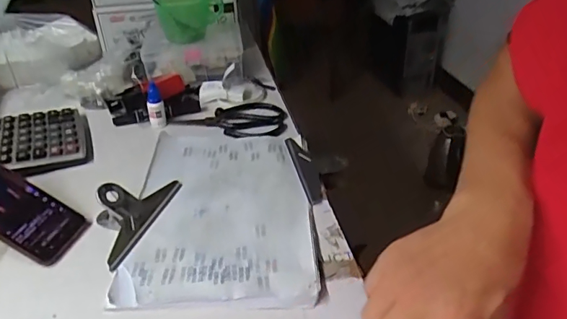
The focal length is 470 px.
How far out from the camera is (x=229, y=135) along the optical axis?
0.721 meters

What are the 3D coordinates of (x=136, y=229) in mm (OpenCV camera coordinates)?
(-166, 79, 538)

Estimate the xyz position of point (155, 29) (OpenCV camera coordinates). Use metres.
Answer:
(-0.251, -0.255, 0.929)

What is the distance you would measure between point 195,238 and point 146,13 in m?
0.566

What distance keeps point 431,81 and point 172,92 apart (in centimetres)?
187.2

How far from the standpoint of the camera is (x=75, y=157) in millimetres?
667

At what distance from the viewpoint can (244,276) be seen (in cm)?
49.0

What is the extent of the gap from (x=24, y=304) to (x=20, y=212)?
0.106 meters

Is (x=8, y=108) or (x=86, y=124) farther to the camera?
(x=8, y=108)

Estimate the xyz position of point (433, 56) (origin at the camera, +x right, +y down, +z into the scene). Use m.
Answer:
(0.744, -0.509, 2.347)

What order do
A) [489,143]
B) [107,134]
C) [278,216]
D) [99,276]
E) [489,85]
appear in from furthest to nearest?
[107,134]
[278,216]
[99,276]
[489,85]
[489,143]

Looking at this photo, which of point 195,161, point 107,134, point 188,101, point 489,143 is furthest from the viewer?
point 188,101

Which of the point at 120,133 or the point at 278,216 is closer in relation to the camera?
the point at 278,216

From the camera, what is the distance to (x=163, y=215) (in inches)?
21.86

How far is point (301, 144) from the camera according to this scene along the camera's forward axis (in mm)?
703

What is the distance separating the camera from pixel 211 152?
0.680 m

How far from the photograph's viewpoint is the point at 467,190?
36.5cm

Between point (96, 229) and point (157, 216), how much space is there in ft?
0.249

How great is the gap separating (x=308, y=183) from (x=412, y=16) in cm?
187.2

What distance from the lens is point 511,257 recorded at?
322 mm

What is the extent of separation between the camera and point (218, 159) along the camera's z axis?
2.201 feet

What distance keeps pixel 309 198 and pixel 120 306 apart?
24.9 centimetres

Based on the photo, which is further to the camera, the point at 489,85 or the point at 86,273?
the point at 86,273
